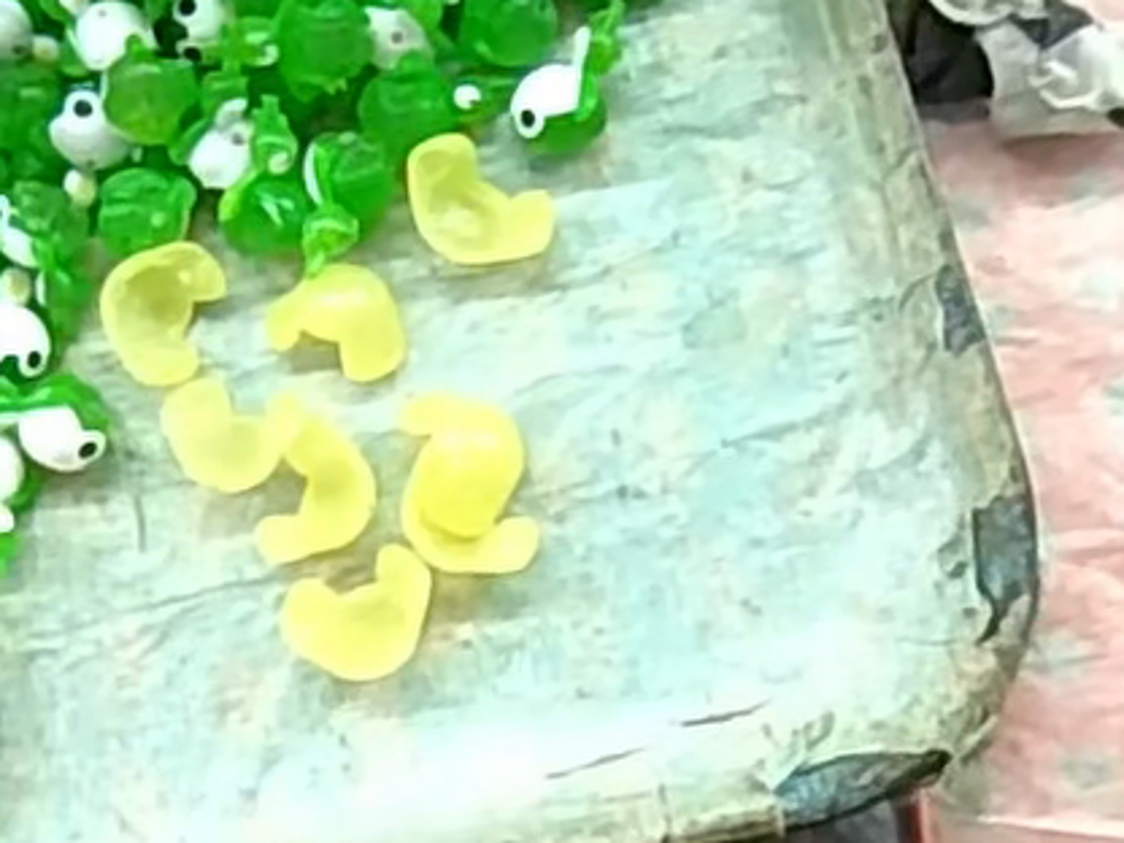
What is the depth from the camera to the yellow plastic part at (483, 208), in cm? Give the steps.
Edge pixels: (407, 202), (553, 202)
Actual size parallel to the image plane ≈ 2.4 cm
Size in the image = 553 - 407 = 146 px
Focal length ≈ 1690 px
Distance from the camera = focal length · actual size / size in the image = 1690 · 2.4 / 146 = 27.8 cm
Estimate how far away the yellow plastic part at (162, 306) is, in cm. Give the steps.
Edge pixels: (166, 244), (165, 390)
Actual size parallel to the image plane ≈ 2.5 cm
Size in the image = √((166 - 165)² + (390 - 244)²) = 146 px
Distance from the camera = focal length · actual size / size in the image = 1690 · 2.5 / 146 = 28.9 cm
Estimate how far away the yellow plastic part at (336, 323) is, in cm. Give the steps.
Edge pixels: (266, 326), (405, 327)
Actual size parallel to the image plane ≈ 2.3 cm
Size in the image = √((405 - 266)² + (327 - 326)²) = 139 px
Distance from the camera = focal length · actual size / size in the image = 1690 · 2.3 / 139 = 28.0 cm
